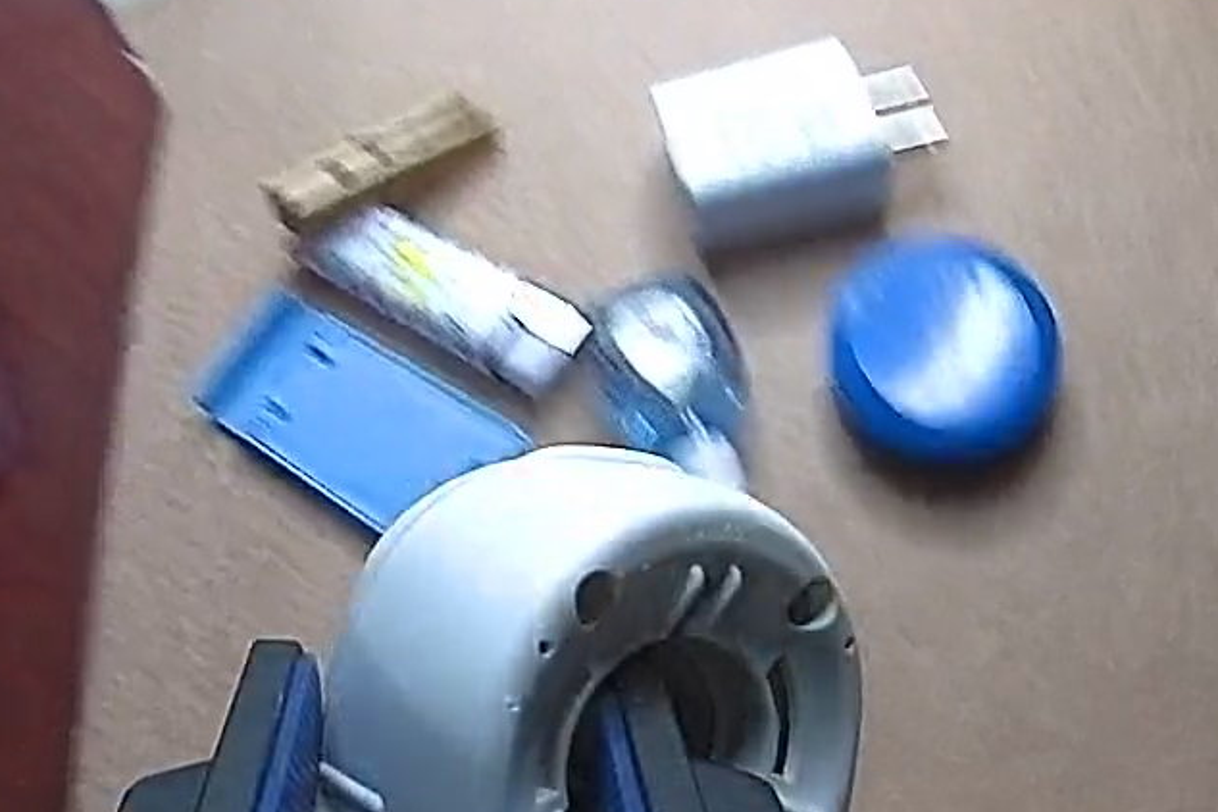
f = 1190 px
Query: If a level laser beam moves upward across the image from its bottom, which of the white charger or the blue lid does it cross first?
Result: the blue lid
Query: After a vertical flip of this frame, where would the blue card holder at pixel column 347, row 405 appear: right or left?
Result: left
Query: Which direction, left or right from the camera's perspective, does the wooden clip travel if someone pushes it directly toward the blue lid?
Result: right
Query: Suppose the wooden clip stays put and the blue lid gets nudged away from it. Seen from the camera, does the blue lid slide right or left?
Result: right
